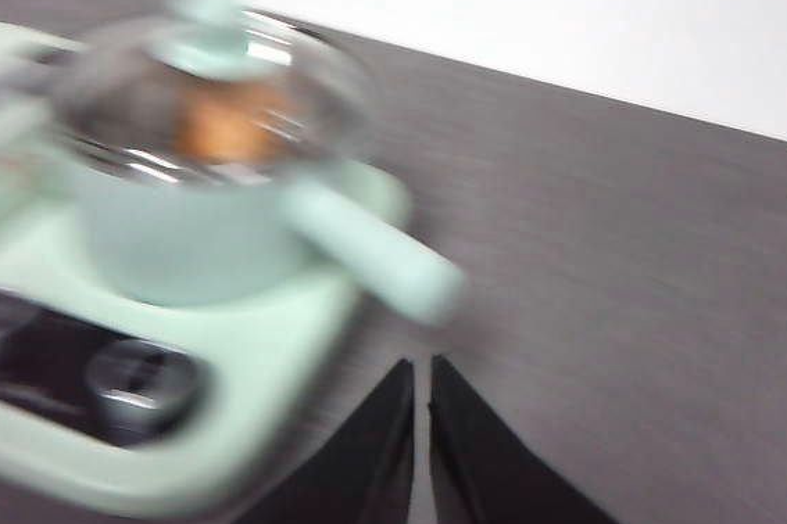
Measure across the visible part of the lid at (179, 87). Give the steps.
Physical size ~ 15.6 cm
Endpoints: (51, 91), (369, 83)
Size in pixels = sqrt((369 - 51)**2 + (91 - 83)**2) = 318 px
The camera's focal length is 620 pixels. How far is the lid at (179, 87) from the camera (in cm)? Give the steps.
Depth = focal length * physical size / size in pixels = 620 * 15.6 / 318 = 30.4 cm
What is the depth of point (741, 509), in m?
0.33
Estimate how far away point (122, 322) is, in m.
0.30
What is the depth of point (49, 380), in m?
0.27
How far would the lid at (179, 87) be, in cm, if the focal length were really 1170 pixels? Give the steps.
Depth = focal length * physical size / size in pixels = 1170 * 15.6 / 318 = 57.4 cm
